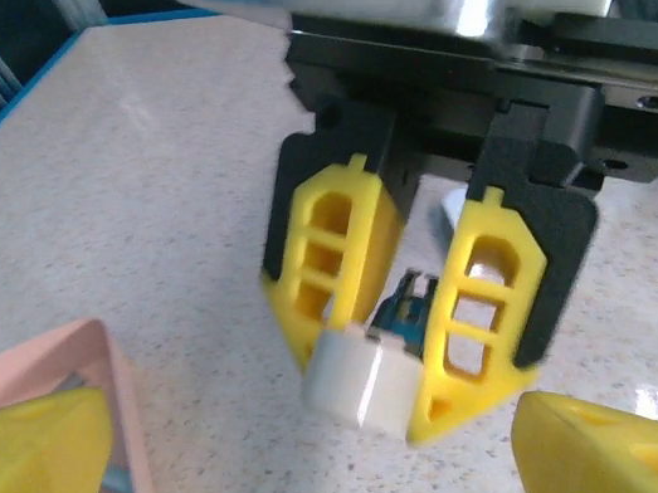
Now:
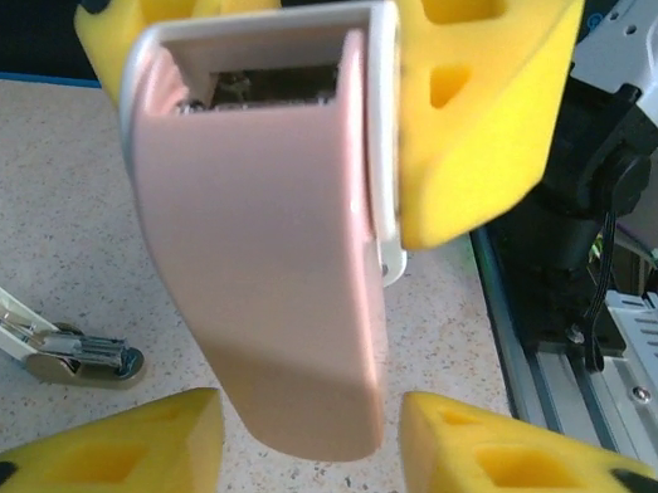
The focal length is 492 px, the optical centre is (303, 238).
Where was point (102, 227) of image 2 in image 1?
[263, 160]
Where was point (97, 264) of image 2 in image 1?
[266, 197]
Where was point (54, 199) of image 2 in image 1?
[217, 138]
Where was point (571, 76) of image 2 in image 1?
out of view
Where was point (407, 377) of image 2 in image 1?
[576, 288]
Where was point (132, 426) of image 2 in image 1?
on the gripper
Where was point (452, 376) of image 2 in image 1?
[627, 284]
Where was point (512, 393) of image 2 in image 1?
out of view
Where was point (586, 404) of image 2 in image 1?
out of view
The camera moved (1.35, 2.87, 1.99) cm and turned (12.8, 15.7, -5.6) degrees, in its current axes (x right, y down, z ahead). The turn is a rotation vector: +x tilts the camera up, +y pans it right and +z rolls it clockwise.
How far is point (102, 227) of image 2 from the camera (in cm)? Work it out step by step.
Match in image 1: (263, 160)
Lens distortion: small
With the camera's turn undone = (263, 160) rotated by (-12.8, -15.7, 5.6) degrees = (124, 259)
Parallax in y = 259 - 227 = 32 px
Pixels from centre = 259 - 238 = 21 px
Depth = (focal length * move down - pixels from centre * move ahead) / parallax = (492 * 2.87 - 21 * 1.99) / 32 = (1412.04 - 41.79) / 32 = 1370.25 / 32 = 42.8 cm
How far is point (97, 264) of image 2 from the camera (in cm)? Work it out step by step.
Match in image 1: (266, 197)
Lens distortion: small
With the camera's turn undone = (266, 197) rotated by (-12.8, -15.7, 5.6) degrees = (122, 298)
Parallax in y = 298 - 264 = 34 px
Pixels from centre = 298 - 238 = 60 px
Depth = (focal length * move down - pixels from centre * move ahead) / parallax = (492 * 2.87 - 60 * 1.99) / 34 = (1412.04 - 119.4) / 34 = 1292.64 / 34 = 38.0 cm
